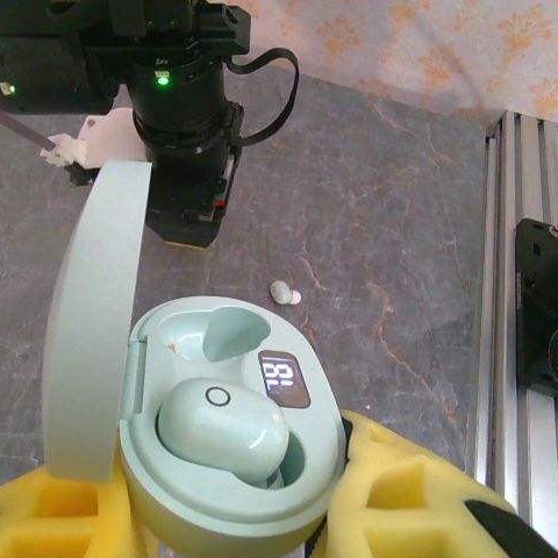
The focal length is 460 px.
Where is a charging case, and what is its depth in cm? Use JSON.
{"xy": [229, 489], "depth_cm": 6.5}
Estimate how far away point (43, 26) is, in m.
0.225
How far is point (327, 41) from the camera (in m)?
0.629
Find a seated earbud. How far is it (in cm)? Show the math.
Location: (220, 424)
Edge pixels: (163, 404), (286, 449)
Apparent span = √((286 - 163)² + (449 - 404)²) = 131 px
Actual span ≈ 2.1 cm
Depth = focal length · actual span / apparent span = 460 · 2.1 / 131 = 7.4 cm
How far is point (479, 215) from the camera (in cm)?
48.5
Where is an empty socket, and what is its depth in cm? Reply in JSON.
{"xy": [227, 331], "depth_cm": 10.8}
